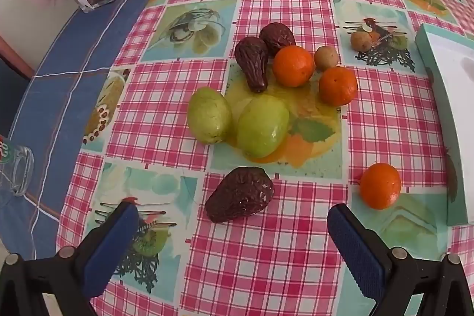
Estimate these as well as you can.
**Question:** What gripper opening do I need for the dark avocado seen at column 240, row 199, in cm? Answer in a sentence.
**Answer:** The dark avocado seen at column 240, row 199 is approximately 3.5 centimeters in width.

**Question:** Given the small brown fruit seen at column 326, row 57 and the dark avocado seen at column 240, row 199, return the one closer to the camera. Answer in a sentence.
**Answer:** Of the dark avocado seen at column 240, row 199 and the small brown fruit seen at column 326, row 57, the one nearer the lens is the dark avocado.

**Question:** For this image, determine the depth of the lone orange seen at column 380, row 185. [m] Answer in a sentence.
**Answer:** Looking through the camera, the lone orange seen at column 380, row 185 is about 0.137 meters away.

